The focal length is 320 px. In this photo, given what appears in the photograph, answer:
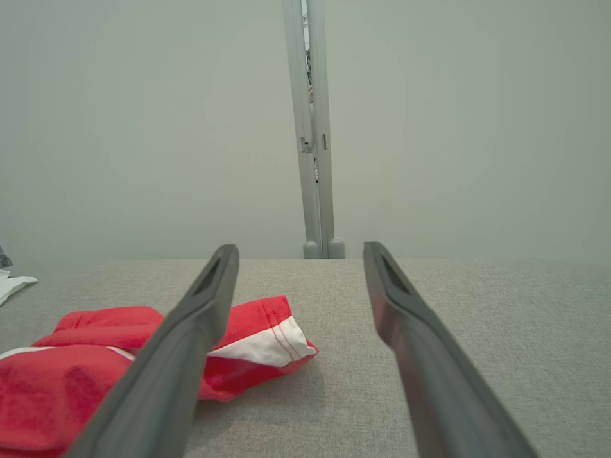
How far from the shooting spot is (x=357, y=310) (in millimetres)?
343

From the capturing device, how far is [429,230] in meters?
0.675

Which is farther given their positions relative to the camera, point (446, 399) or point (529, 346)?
point (529, 346)

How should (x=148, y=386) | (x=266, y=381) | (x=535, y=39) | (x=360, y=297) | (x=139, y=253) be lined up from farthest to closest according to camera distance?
(x=139, y=253), (x=535, y=39), (x=360, y=297), (x=266, y=381), (x=148, y=386)

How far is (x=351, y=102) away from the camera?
0.591 m

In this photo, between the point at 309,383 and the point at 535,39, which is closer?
the point at 309,383

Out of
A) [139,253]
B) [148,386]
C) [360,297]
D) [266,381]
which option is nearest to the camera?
[148,386]

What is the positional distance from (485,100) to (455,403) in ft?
2.087

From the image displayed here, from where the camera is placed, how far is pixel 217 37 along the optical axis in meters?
0.566

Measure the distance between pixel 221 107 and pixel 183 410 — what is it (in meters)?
0.633

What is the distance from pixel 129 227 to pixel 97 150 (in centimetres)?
19.1

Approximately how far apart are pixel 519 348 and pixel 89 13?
0.846 m

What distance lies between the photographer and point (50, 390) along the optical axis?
0.186 meters

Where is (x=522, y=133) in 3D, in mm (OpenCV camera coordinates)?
(391, -172, 581)

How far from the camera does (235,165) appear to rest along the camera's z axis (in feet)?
2.169

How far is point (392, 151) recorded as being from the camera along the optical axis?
0.619 metres

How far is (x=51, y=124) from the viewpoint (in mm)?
669

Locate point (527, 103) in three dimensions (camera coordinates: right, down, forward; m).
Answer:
(0.388, -0.219, 0.561)

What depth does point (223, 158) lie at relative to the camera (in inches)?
25.91

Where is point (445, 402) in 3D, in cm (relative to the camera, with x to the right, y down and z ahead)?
(2.7, 3.3, 6.2)

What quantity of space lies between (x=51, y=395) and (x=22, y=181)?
0.810m

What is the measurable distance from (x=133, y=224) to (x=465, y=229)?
29.58 inches
